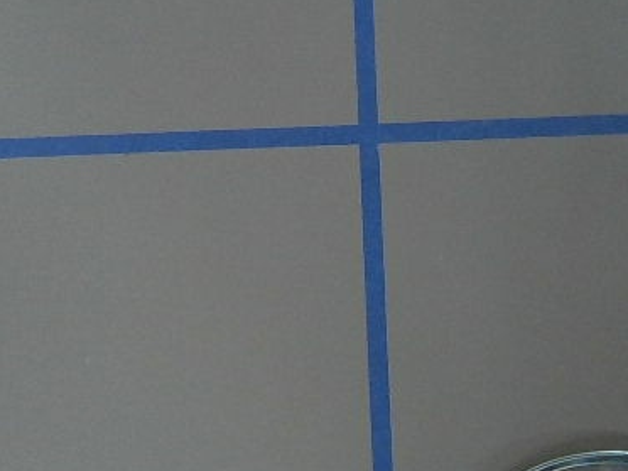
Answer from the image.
The spot at (617, 205) — depth? Use cm. Leave out the unit. 40.5
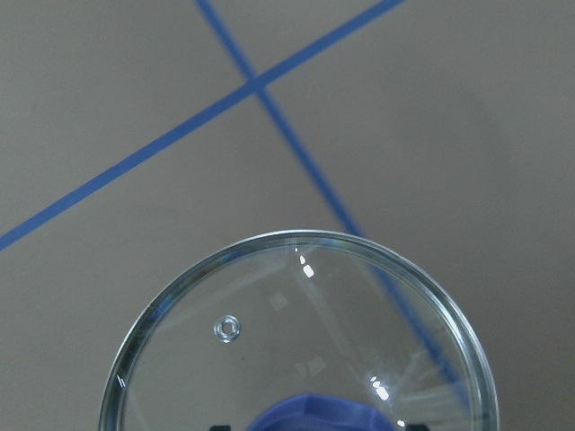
The spot at (161, 39) — depth? Use cm. Leave out the unit. 34.5
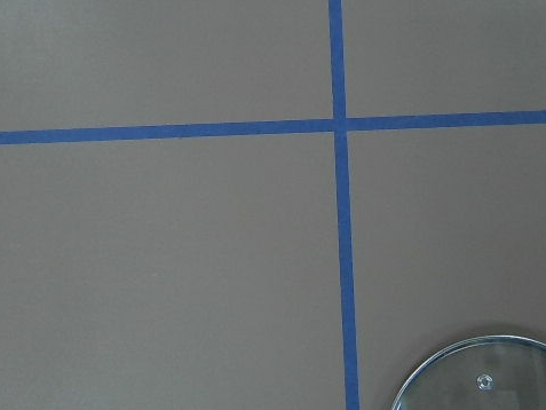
The spot at (139, 50) — depth? Use cm. Leave out the unit. 42.2
